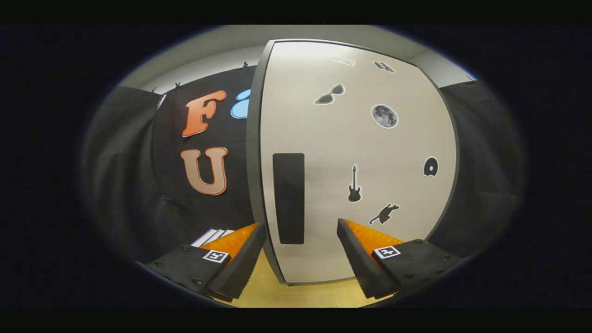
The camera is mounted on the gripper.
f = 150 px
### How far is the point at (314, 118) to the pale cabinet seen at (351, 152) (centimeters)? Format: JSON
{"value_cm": 6.7}

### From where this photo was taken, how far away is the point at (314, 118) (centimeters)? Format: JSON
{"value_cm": 17.3}

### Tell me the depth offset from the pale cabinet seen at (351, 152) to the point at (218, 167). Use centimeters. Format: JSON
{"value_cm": 46.8}

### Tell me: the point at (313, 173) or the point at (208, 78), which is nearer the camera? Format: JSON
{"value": "point at (313, 173)"}

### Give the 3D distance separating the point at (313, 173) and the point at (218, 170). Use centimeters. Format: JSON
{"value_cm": 61.5}

